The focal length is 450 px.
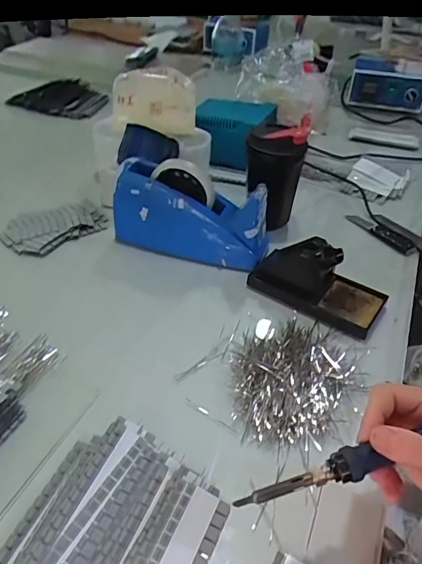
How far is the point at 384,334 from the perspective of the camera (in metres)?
0.532

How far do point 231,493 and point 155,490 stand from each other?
0.063 metres

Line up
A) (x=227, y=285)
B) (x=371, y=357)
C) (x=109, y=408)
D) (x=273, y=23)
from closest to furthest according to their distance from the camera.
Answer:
1. (x=109, y=408)
2. (x=371, y=357)
3. (x=227, y=285)
4. (x=273, y=23)

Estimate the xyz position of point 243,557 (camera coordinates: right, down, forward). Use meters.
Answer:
(0.025, 0.212, 0.345)

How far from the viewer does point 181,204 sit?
580 mm

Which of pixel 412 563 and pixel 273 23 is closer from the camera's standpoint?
pixel 412 563

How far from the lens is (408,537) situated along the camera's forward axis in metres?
0.733

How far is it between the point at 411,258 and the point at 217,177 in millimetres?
349

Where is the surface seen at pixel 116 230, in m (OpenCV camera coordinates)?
(-0.133, -0.073, 0.635)

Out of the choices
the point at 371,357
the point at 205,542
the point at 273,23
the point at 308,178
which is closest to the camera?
the point at 205,542

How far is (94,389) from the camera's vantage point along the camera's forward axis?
0.445 metres

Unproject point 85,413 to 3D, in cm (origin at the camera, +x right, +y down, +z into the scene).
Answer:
(-12.0, 12.5, 42.8)

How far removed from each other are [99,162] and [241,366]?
0.424 meters

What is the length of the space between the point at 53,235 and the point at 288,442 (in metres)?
0.425

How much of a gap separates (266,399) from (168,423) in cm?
9.8

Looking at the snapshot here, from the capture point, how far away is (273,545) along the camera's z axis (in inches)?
13.85

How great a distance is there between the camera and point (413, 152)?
36.42 inches

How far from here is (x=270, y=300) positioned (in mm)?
563

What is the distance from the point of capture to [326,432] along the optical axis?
422 millimetres

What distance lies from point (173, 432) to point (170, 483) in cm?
4.9

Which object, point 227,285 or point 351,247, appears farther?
point 351,247

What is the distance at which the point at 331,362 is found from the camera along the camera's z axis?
0.490 meters

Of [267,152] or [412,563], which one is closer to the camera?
[267,152]
